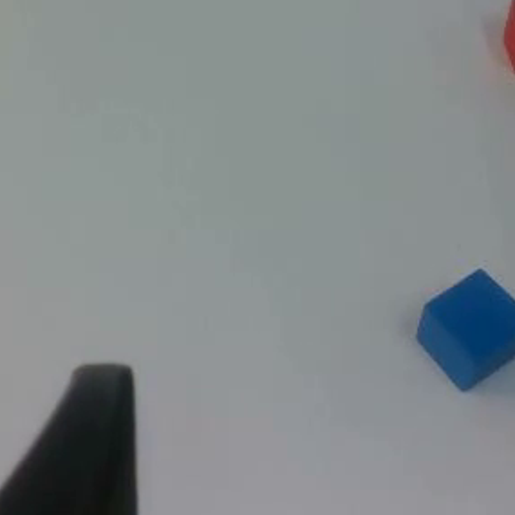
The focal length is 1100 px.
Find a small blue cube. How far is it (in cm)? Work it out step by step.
Location: (472, 329)
Edges: (435, 361), (510, 296)
Apparent size = √((510 - 435)² + (361 - 296)²) = 99 px
True size ≈ 3.8 cm
Depth = focal length × true size / apparent size = 1100 × 3.8 / 99 = 42.2 cm
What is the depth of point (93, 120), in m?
0.525
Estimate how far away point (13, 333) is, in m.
0.454
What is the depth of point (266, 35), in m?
0.555
